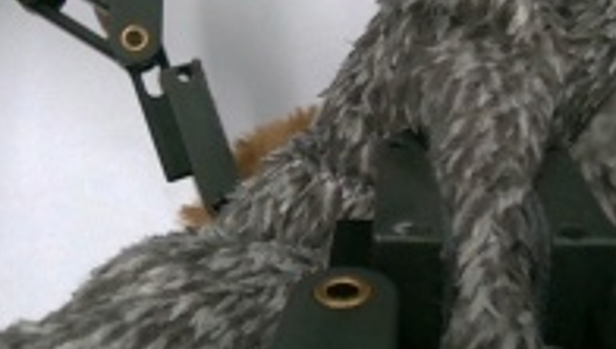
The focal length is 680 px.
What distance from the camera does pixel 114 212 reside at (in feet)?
0.856

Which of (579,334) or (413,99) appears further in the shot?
(413,99)

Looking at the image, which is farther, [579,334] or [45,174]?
[45,174]

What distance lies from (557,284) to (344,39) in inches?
9.66

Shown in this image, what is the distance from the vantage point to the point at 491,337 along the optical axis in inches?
2.70

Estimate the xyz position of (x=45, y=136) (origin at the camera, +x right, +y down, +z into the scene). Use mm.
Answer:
(-99, -15, 275)

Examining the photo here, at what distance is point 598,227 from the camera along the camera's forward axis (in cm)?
7.1

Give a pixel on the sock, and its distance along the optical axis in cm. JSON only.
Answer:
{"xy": [504, 39], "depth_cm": 8.9}

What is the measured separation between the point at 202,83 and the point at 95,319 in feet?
0.238

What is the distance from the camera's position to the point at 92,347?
76mm

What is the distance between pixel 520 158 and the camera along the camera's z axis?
80 millimetres

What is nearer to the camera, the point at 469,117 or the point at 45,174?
the point at 469,117

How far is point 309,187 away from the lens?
0.097 m

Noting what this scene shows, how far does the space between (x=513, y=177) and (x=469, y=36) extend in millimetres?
23

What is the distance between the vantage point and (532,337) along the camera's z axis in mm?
70

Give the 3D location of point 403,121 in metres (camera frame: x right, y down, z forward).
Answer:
(0.014, -0.008, 0.096)

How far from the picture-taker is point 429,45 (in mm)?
93
